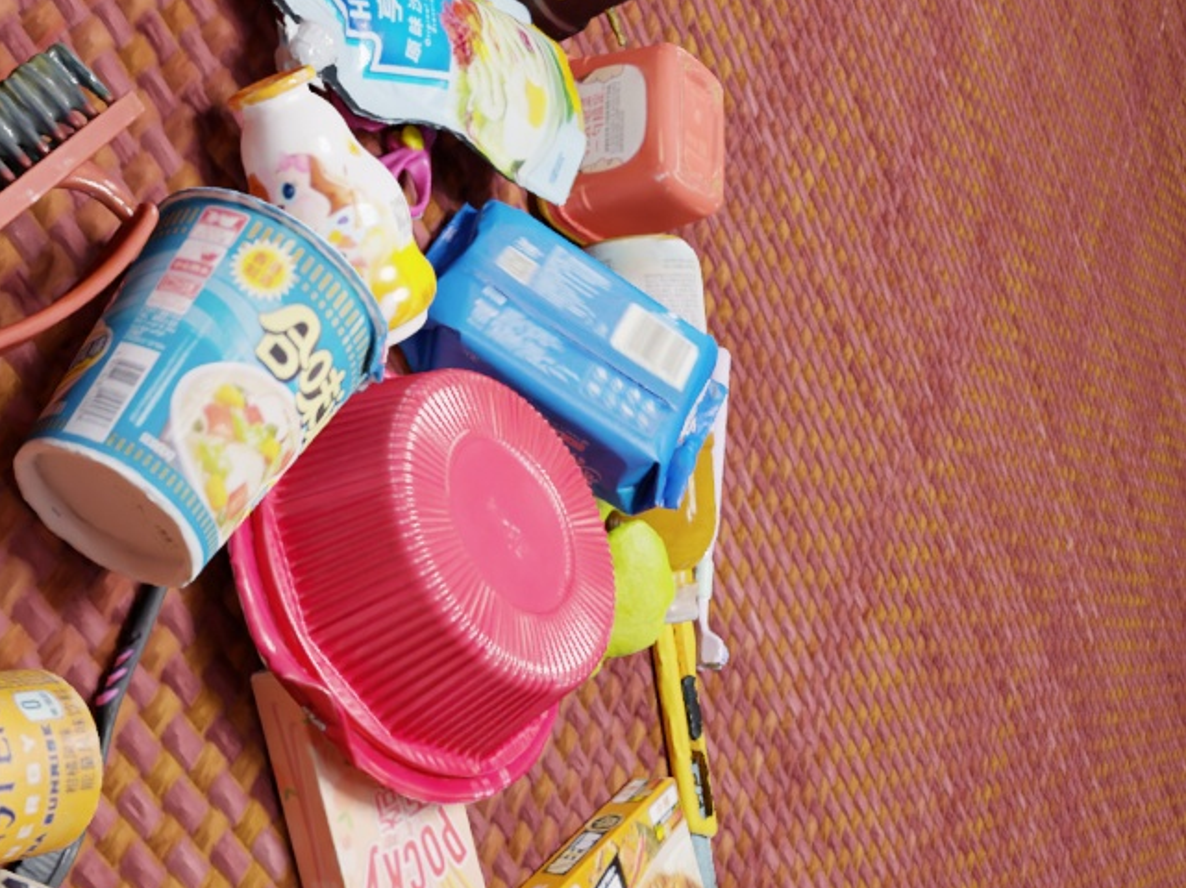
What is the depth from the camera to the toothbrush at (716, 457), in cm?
94.6
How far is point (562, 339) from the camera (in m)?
0.735
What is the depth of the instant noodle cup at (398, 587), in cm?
67.2
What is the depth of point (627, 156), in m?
0.806
